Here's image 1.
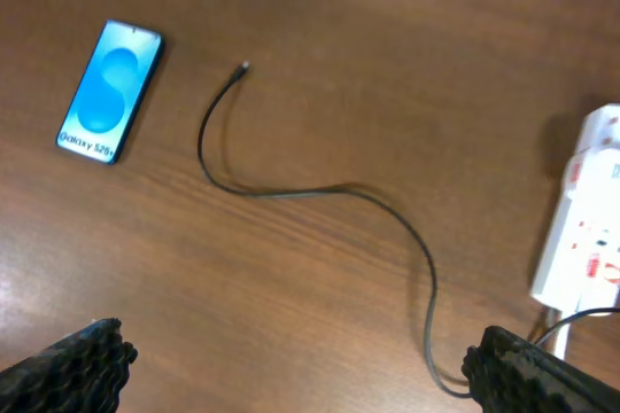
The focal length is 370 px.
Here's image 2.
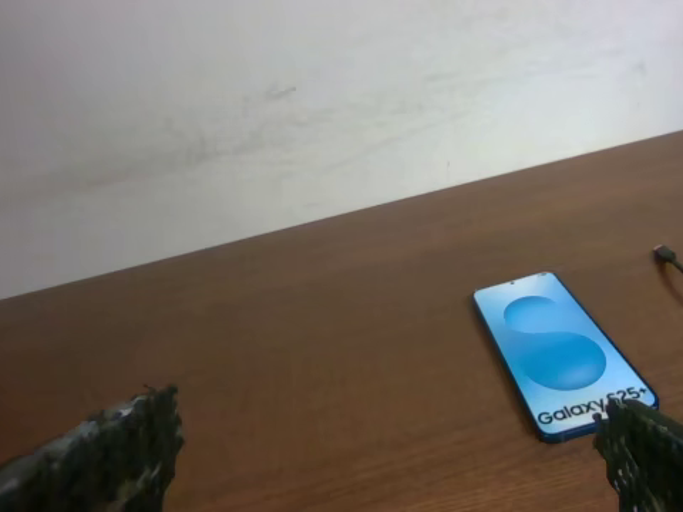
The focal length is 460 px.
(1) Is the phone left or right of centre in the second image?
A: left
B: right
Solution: B
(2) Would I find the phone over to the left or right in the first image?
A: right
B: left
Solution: B
